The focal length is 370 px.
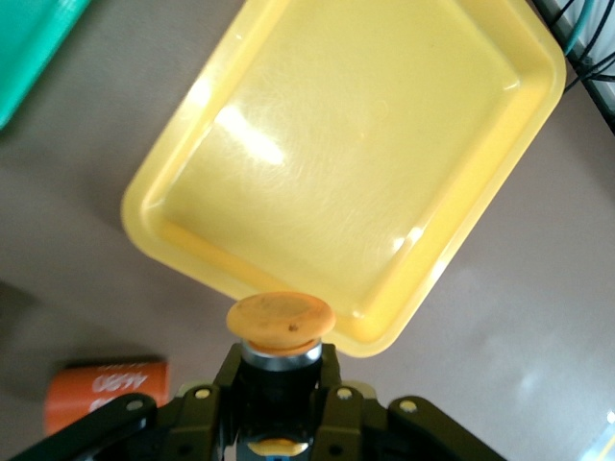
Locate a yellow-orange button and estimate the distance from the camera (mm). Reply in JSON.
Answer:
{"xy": [282, 320], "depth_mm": 136}

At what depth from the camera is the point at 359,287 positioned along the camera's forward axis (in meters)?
0.359

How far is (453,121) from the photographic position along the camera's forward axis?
1.131 feet

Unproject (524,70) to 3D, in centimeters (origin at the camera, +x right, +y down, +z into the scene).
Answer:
(20.0, -15.1, 34.5)

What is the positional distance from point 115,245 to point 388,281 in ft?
0.795

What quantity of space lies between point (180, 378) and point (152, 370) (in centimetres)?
3.6

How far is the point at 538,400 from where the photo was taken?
49.4cm

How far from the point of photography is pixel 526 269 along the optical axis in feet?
1.391

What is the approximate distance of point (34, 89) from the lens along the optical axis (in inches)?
9.51

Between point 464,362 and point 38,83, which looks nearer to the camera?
point 38,83

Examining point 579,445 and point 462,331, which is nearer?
point 462,331

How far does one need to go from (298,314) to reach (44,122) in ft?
0.754

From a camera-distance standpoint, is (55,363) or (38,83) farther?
(55,363)

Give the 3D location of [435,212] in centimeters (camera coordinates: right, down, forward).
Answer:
(12.2, -1.9, 36.0)

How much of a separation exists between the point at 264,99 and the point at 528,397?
1.631ft

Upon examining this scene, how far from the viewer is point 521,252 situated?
41.5 centimetres

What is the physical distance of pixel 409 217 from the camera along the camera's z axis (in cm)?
35.6

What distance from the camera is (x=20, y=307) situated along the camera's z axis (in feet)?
0.890
